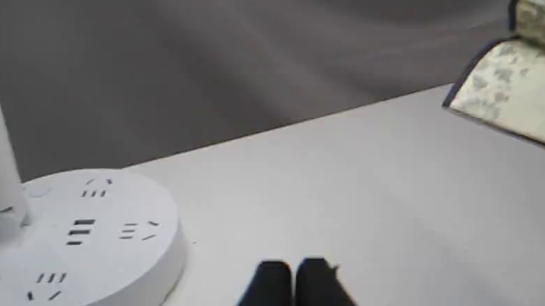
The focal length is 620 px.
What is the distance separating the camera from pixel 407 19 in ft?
4.839

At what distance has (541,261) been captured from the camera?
0.393 meters

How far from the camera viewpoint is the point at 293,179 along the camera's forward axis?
0.483m

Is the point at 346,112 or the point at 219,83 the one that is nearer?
the point at 346,112

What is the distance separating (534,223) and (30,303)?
12.60 inches

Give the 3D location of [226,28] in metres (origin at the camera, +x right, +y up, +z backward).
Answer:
(-0.095, 0.261, -1.309)

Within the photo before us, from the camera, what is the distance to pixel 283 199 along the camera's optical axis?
464mm

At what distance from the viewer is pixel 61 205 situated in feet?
1.369

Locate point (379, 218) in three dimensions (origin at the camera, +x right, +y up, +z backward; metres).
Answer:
(0.074, -0.046, -0.435)

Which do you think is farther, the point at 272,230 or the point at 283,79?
the point at 283,79

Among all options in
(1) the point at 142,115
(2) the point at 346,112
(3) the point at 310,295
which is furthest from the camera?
(1) the point at 142,115

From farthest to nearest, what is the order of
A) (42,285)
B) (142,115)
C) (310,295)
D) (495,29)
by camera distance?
(495,29) > (142,115) > (42,285) > (310,295)

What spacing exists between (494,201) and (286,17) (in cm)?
98.0

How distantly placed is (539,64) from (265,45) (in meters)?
1.112

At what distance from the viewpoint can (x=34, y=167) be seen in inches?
48.19

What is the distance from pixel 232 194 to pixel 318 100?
103.1cm

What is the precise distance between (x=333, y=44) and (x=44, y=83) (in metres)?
0.630

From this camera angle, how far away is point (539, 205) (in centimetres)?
43.9

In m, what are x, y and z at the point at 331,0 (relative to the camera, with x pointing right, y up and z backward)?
(0.130, 0.338, -1.384)

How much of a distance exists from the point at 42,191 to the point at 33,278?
0.285 ft

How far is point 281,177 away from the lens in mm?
486

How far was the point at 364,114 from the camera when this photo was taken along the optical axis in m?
0.564

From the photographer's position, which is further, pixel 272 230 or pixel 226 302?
pixel 272 230
